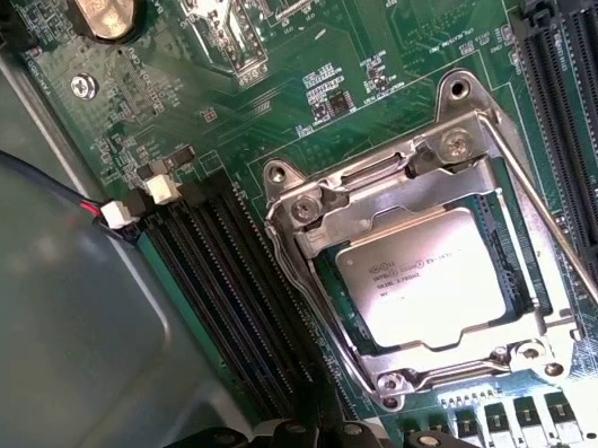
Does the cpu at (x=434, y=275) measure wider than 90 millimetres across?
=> No
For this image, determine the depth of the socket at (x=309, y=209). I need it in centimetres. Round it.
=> The camera is 14 centimetres from the socket at (x=309, y=209).
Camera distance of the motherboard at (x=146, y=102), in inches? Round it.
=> The camera is 6 inches from the motherboard at (x=146, y=102).
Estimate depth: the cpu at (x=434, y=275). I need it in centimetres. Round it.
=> It's 13 centimetres away.
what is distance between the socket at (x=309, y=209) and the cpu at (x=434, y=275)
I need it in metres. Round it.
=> 0.04 metres
